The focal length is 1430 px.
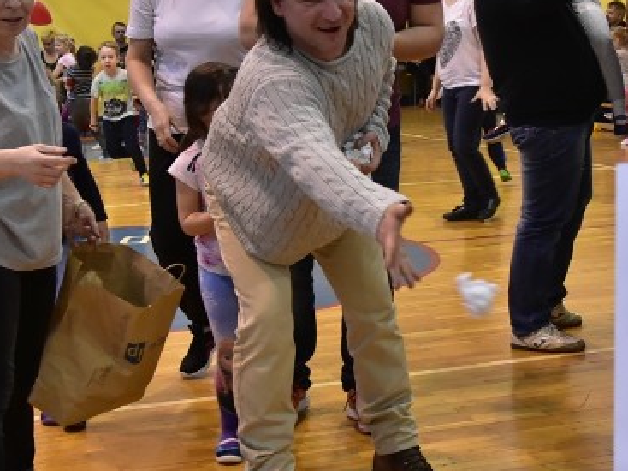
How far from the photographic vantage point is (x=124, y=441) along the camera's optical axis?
450 cm

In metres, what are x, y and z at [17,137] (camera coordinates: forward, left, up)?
(3.31, 0.67, 0.22)

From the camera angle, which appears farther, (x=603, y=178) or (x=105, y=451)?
(x=603, y=178)

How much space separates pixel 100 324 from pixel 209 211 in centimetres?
49

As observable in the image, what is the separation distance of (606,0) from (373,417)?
13.9 meters

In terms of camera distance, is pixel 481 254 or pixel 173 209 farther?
pixel 481 254

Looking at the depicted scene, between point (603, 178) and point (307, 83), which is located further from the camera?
point (603, 178)

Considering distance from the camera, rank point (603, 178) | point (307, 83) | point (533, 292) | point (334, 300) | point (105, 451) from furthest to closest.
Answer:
point (603, 178) > point (334, 300) > point (533, 292) > point (105, 451) > point (307, 83)

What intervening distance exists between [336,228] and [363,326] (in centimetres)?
35

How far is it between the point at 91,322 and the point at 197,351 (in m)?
1.78

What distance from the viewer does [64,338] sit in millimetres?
3532

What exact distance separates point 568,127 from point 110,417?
6.13 ft

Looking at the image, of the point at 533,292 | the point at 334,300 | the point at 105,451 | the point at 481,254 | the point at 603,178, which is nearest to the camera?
the point at 105,451

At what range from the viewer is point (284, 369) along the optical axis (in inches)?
141

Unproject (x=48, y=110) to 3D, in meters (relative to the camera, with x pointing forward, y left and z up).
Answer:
(3.40, 0.62, 0.29)

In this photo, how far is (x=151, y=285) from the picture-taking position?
12.0 feet

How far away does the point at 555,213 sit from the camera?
199 inches

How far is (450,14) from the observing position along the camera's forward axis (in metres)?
9.21

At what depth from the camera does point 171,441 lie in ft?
14.7

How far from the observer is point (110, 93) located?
13447mm

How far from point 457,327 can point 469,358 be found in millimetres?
560

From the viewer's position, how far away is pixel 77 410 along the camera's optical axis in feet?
11.7

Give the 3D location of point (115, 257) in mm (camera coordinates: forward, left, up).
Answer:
(3692, 504, -58)
